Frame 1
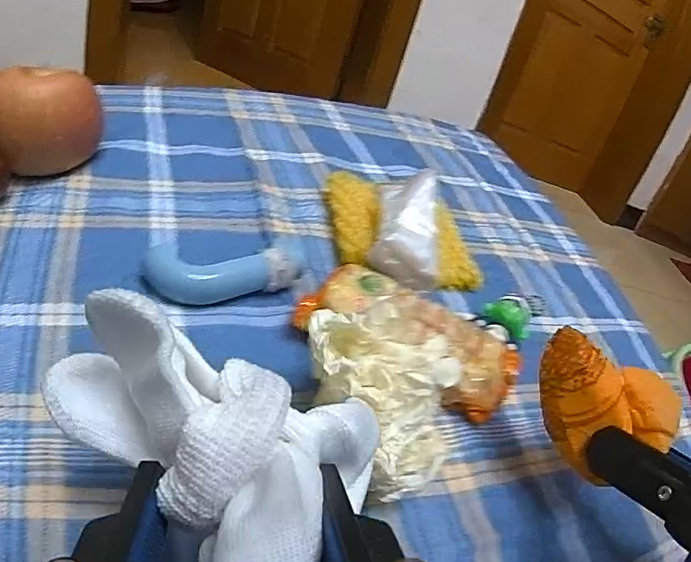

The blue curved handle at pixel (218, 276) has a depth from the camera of 20.7 cm.
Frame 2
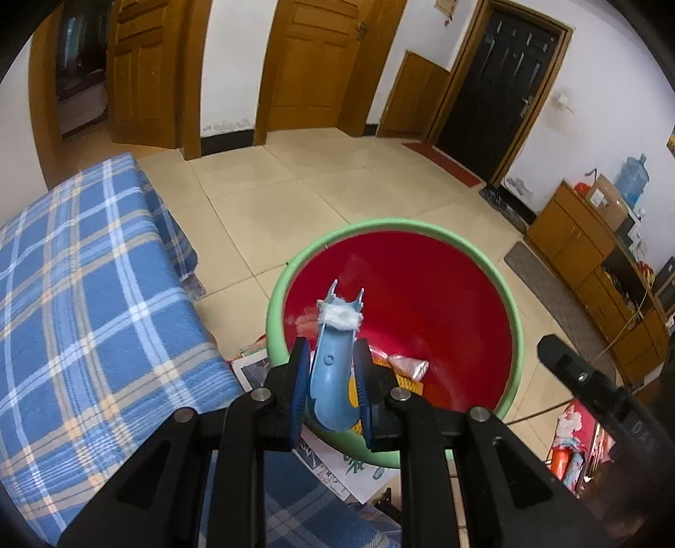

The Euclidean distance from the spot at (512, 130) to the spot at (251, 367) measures 270.7 cm.
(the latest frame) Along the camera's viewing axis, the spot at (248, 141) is 141.0 cm out.
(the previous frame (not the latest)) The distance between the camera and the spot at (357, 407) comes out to 12.7 cm.
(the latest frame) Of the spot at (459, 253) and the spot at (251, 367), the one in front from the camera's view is the spot at (459, 253).
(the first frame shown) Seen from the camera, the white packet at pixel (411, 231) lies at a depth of 24.3 cm.
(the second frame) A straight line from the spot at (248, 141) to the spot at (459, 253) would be 157.2 cm long.
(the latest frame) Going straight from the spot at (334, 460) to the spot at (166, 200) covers 122.0 cm.
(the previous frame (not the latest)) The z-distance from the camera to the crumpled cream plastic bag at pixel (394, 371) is 17.0 cm.
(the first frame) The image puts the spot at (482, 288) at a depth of 29.2 cm.
